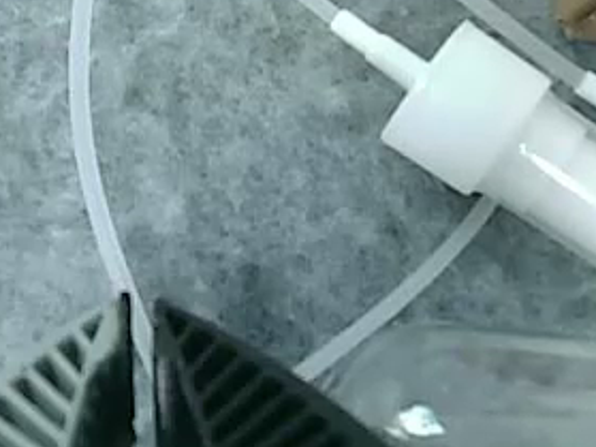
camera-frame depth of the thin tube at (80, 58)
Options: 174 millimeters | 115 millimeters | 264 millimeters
174 millimeters
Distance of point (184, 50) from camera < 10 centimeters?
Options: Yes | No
No
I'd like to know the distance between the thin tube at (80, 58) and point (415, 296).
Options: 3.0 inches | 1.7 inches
3.0 inches
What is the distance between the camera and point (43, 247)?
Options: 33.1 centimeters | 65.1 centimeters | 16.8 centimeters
16.8 centimeters
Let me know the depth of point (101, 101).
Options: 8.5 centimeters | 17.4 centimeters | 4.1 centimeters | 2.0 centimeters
17.4 centimeters
